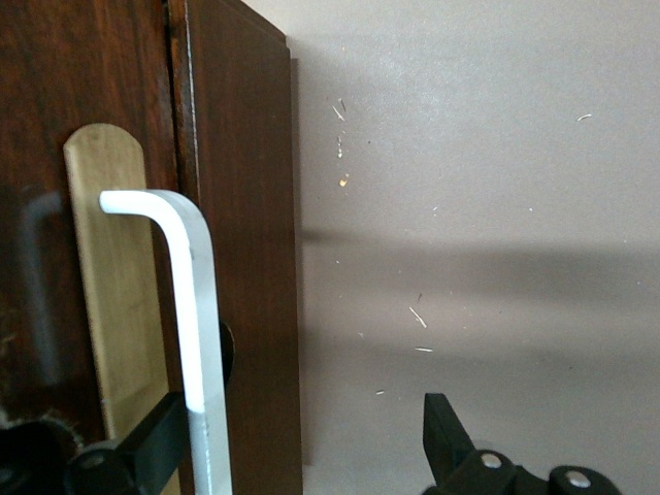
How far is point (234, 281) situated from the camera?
0.647 feet

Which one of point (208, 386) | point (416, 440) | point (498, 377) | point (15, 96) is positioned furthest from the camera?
point (416, 440)

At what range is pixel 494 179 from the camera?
9.21 inches

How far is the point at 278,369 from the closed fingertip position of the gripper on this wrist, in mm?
96

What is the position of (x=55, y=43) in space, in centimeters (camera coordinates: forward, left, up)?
(11.1, 7.8, 5.8)

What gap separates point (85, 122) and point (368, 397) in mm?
243

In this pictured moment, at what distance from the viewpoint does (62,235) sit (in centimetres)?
11.6

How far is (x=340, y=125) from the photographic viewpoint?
0.26 metres

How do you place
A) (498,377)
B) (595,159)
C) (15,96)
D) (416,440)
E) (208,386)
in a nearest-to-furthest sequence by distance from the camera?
(15,96) → (208,386) → (595,159) → (498,377) → (416,440)

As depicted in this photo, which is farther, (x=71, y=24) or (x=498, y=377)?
(x=498, y=377)

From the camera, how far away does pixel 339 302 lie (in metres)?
0.28

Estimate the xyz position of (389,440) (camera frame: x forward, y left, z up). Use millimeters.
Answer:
(289, -41, -137)

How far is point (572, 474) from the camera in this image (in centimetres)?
9.5

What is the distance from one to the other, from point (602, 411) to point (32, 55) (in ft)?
1.04

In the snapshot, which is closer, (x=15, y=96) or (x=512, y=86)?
(x=15, y=96)

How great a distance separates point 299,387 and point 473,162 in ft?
0.64

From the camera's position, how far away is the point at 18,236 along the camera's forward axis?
0.341ft

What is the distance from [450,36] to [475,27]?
1.4cm

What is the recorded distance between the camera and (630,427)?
9.36 inches

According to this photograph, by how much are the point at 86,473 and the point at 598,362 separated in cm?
25.9

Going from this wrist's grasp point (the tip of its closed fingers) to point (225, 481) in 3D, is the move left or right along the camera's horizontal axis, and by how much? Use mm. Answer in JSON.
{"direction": "left", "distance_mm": 29}

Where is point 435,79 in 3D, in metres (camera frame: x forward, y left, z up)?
(0.233, -0.060, 0.101)

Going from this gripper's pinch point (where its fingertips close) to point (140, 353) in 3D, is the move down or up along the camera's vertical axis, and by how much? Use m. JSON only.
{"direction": "up", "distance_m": 0.026}

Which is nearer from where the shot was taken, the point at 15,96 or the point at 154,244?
the point at 15,96

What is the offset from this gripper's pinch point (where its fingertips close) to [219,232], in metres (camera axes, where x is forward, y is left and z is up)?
(0.018, 0.042, 0.071)

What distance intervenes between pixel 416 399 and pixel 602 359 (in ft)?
0.38

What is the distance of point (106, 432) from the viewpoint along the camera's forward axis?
0.13 m
